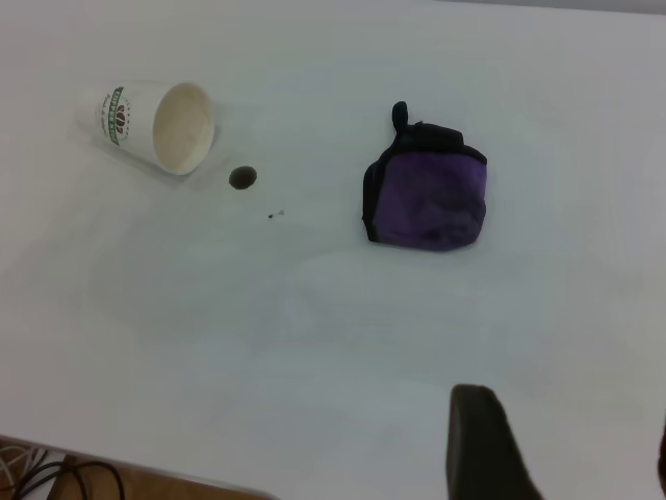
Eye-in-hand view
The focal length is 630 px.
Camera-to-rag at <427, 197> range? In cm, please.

56.8 cm

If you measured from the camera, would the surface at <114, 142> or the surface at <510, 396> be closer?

The surface at <510, 396>

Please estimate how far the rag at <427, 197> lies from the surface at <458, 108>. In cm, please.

14.2 cm

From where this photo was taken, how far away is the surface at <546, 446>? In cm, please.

46.3 cm

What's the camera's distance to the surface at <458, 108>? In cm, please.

65.8 cm

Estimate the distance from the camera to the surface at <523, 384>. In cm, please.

49.0 cm

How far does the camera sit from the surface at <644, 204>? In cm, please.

57.2 cm

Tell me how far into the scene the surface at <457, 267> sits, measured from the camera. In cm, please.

55.3 cm

